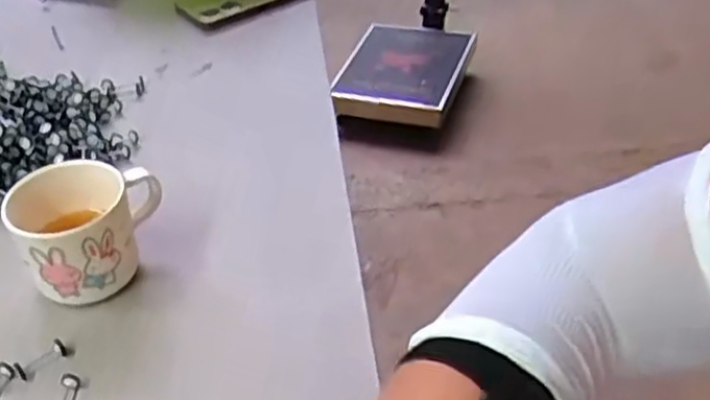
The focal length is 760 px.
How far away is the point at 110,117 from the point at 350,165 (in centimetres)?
112.8

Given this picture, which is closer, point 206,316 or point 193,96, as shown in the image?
point 206,316

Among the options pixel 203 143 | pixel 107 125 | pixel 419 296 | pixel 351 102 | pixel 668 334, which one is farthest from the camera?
pixel 351 102

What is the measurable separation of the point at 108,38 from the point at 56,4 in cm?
11.3

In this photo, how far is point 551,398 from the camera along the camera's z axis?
12.51 inches

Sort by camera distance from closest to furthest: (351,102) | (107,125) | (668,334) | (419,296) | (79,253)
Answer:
(668,334), (79,253), (107,125), (419,296), (351,102)

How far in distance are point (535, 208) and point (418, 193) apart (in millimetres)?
238

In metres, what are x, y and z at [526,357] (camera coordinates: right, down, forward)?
(0.069, 0.065, 0.318)

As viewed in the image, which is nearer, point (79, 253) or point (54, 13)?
point (79, 253)

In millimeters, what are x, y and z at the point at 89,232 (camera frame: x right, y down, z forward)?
(-152, 18, 417)

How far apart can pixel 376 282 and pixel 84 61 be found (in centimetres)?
89.6

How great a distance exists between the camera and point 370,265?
1482 mm

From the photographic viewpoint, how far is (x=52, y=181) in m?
0.460

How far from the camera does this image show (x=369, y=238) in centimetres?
153.5

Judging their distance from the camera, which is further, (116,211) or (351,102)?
(351,102)

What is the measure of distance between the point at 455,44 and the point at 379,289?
80.1cm

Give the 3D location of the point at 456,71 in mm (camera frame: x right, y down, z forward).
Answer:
(248, -319, 1977)

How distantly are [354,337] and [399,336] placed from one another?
33.14 inches

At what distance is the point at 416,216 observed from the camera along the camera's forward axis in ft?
5.310

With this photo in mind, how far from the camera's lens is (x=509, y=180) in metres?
1.645

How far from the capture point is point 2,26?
80.1cm

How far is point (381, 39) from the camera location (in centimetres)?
208.6

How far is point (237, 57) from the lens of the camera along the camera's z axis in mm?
712
